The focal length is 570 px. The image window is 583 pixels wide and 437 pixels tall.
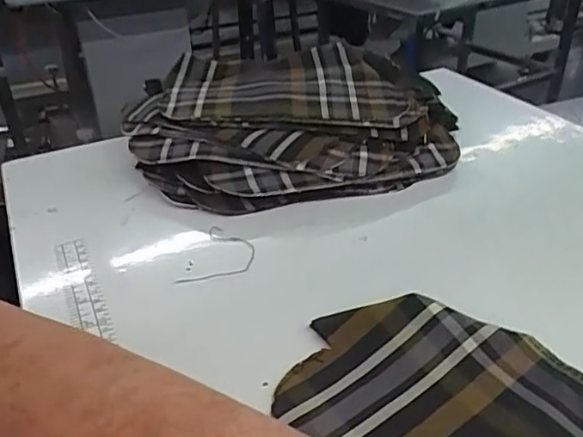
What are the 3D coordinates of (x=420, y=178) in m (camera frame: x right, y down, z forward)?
(0.109, -0.034, 0.482)

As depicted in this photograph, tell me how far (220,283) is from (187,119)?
16.4cm

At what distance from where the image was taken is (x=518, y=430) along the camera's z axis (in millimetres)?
277

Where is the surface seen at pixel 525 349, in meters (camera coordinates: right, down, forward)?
(0.128, 0.072, 0.310)

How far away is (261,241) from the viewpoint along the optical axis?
42.3cm

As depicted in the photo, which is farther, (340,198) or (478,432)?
(340,198)

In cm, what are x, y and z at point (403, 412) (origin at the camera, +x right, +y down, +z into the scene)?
(5.7, 9.9, 28.9)

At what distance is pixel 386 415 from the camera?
11.30 inches

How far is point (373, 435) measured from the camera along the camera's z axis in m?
0.277

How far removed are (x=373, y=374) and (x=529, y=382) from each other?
0.266 ft

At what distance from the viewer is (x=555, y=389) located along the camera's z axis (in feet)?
0.969

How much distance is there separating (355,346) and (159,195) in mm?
231

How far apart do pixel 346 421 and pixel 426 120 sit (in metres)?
0.320

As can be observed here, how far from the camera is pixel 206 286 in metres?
0.418

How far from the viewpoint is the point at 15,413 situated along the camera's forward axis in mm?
226

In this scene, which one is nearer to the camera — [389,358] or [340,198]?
[389,358]

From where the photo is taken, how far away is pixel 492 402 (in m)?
0.291

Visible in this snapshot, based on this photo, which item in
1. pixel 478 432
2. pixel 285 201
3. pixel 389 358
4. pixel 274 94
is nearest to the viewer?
pixel 478 432

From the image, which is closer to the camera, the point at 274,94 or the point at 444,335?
the point at 444,335

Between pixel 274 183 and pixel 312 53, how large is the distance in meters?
0.188

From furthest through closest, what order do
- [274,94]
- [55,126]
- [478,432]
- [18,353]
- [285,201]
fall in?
1. [55,126]
2. [274,94]
3. [285,201]
4. [478,432]
5. [18,353]

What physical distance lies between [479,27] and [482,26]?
3.3cm

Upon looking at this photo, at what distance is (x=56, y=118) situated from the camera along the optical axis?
7.655ft
